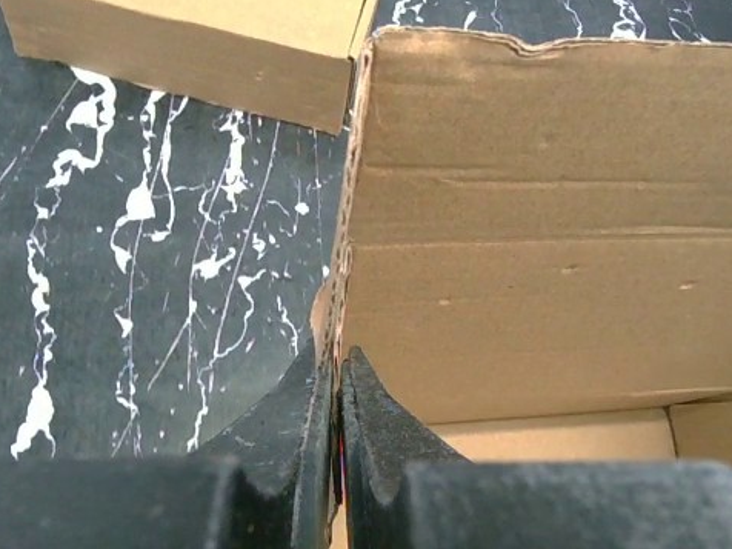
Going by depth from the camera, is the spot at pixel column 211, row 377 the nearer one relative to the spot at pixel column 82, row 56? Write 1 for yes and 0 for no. 1
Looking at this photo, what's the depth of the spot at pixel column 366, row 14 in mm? 296 millimeters
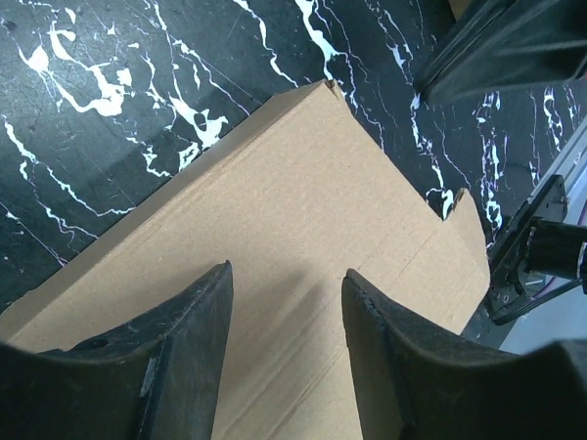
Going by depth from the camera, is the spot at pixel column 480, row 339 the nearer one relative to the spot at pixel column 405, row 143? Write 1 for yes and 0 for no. 0
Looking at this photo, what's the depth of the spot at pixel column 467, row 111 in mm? 350 millimeters
